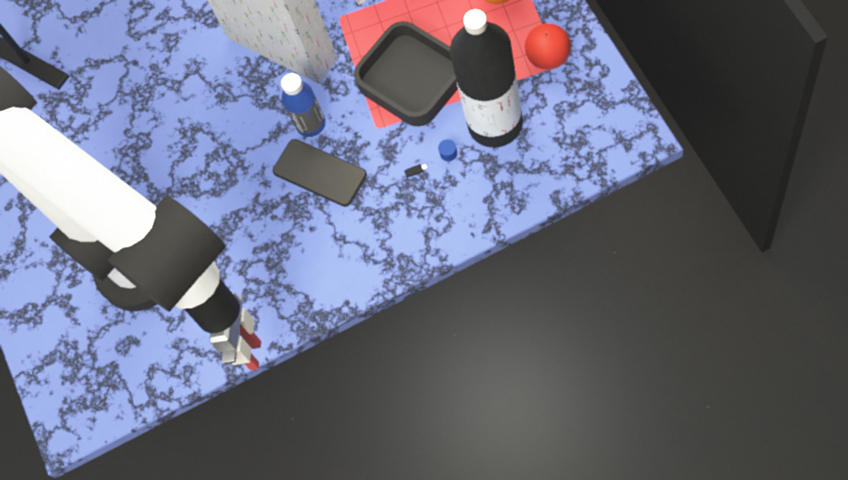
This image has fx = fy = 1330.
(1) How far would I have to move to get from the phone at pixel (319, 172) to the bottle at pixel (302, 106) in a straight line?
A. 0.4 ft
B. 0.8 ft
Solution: A. 0.4 ft
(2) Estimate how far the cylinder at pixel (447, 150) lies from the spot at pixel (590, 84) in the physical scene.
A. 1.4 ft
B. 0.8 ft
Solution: B. 0.8 ft
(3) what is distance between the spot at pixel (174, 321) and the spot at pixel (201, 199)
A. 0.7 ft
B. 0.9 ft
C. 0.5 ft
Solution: A. 0.7 ft
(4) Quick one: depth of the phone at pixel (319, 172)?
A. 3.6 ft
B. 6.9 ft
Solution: B. 6.9 ft
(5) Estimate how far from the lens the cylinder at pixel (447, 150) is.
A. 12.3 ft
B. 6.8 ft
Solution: B. 6.8 ft
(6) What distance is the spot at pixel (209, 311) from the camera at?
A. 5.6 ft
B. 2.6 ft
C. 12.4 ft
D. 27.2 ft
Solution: A. 5.6 ft
